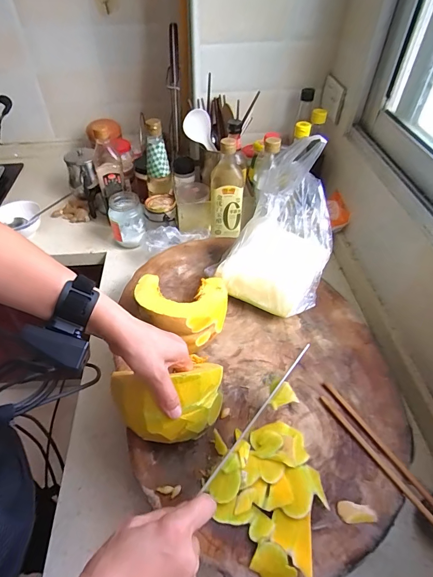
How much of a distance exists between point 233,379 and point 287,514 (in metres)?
0.178

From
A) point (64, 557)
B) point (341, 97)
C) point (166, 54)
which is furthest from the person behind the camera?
point (166, 54)

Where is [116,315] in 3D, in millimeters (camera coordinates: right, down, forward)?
(-106, 29, 364)

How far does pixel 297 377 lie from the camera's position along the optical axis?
20.32 inches

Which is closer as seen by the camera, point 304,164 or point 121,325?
point 121,325

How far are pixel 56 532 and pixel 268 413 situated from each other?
323 mm

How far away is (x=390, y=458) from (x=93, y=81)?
1210mm

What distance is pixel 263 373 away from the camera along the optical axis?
0.520 m

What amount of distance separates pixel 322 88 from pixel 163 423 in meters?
0.872

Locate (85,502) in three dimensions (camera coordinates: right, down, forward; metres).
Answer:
(-0.187, 0.304, 0.479)

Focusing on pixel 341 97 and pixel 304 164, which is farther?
pixel 341 97

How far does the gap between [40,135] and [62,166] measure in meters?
0.131

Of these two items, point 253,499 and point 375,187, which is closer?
point 253,499

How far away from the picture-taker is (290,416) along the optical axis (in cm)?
47.4

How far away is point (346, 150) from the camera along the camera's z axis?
2.715 feet

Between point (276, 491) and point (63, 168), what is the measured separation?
1.167m

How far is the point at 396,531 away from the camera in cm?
46.5

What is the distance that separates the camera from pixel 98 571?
23.9 cm

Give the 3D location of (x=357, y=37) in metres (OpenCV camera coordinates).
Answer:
(0.323, -0.582, 0.864)

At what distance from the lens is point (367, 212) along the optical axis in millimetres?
803

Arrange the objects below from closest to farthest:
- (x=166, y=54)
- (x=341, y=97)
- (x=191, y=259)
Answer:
(x=191, y=259)
(x=341, y=97)
(x=166, y=54)

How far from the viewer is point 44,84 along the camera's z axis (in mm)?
1092

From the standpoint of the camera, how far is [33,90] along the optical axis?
3.594ft
